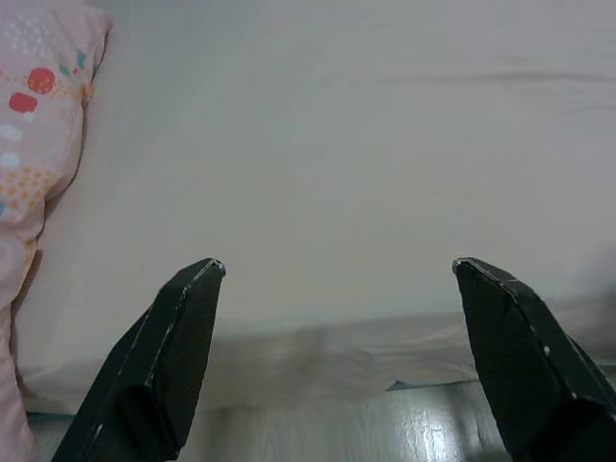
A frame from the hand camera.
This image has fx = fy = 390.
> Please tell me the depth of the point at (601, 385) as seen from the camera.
6.4 cm
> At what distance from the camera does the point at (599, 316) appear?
31.9 cm
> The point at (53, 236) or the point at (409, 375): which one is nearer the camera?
the point at (409, 375)
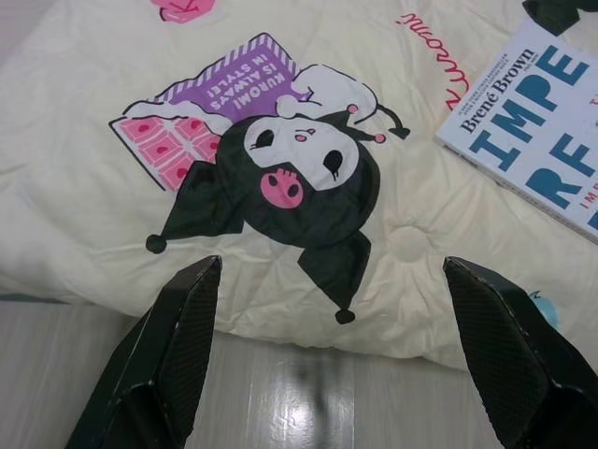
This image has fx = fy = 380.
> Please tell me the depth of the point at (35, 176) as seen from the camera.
32.1 cm
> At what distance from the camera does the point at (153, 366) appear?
6.9 cm
